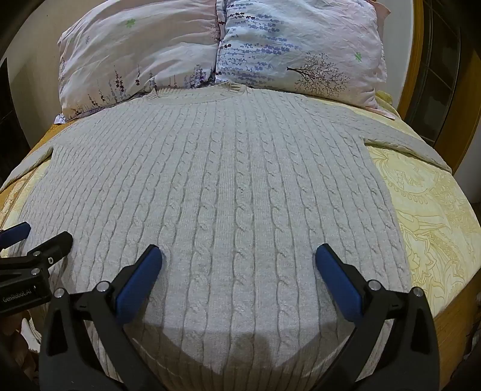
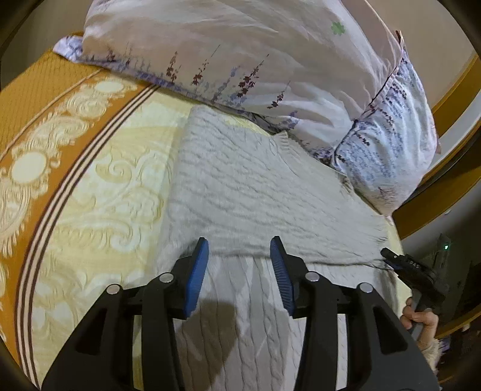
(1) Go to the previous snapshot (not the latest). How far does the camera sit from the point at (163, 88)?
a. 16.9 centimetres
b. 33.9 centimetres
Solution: b
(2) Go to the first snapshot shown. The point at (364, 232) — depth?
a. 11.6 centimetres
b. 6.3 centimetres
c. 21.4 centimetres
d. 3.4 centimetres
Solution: a
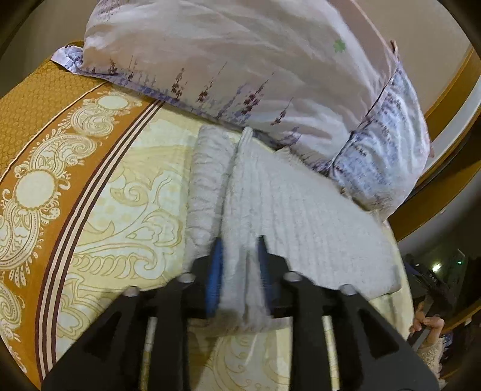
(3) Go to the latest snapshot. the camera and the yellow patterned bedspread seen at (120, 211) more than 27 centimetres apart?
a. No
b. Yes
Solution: a
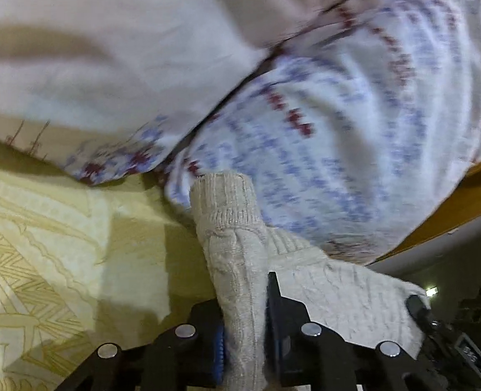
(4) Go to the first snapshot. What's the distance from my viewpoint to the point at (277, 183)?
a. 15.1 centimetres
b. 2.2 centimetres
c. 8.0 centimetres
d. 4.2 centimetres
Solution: a
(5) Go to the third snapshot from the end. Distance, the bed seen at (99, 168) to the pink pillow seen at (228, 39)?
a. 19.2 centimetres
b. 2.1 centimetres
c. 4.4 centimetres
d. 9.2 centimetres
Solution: a
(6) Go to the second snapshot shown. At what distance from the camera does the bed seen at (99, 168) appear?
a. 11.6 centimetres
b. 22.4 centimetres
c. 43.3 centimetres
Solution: a
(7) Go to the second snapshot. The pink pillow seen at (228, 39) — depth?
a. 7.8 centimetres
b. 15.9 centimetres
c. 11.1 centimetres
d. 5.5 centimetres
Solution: b
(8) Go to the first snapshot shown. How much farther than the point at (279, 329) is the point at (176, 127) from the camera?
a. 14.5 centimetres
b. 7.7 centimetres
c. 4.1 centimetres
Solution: a
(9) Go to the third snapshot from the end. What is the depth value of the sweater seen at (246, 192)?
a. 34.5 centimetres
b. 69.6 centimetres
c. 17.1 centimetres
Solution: c
